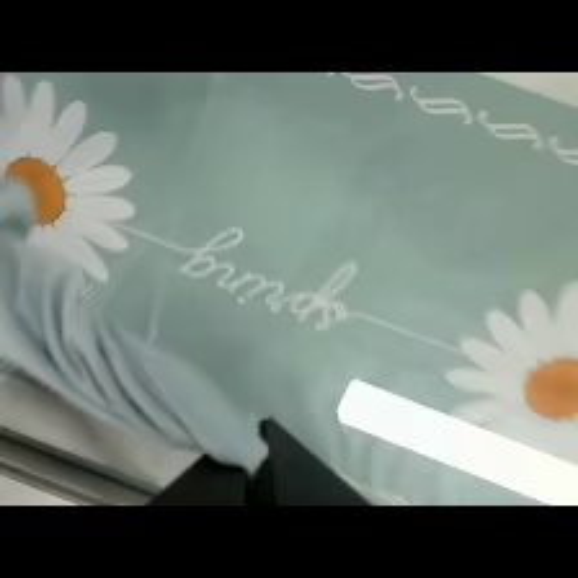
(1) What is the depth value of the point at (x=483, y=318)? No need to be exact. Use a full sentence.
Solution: By my estimate, the point at (x=483, y=318) is 33 cm from the camera.
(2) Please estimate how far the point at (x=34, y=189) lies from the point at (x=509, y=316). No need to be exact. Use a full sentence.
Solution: The vector from the point at (x=34, y=189) to the point at (x=509, y=316) has a length of 28 cm.
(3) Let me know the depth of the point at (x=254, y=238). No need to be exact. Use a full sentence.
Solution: The point at (x=254, y=238) is at a depth of 34 cm.
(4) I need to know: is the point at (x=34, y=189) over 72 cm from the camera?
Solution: no
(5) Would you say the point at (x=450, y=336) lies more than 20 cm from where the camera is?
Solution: yes
